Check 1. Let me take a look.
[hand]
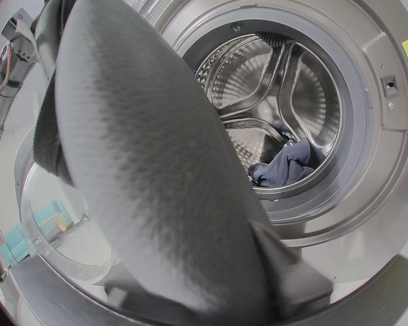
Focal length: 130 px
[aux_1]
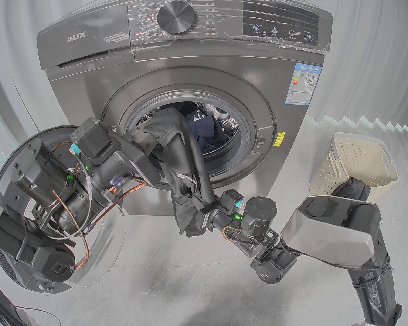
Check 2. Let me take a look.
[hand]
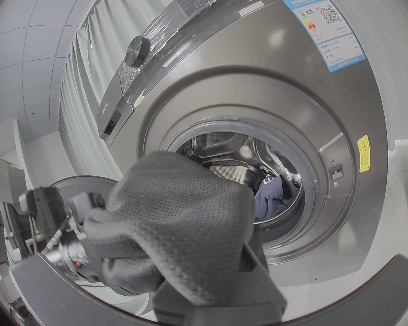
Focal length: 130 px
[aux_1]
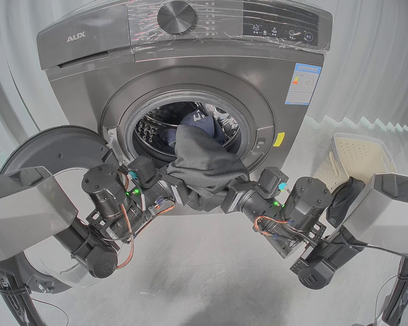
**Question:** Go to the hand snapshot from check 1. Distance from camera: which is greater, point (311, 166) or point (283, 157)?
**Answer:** point (283, 157)

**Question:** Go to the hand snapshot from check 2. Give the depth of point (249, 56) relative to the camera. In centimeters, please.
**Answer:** 12.4

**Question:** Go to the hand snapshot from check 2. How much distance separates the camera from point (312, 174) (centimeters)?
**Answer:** 15.2

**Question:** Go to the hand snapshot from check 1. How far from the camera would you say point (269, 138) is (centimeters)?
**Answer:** 42.7

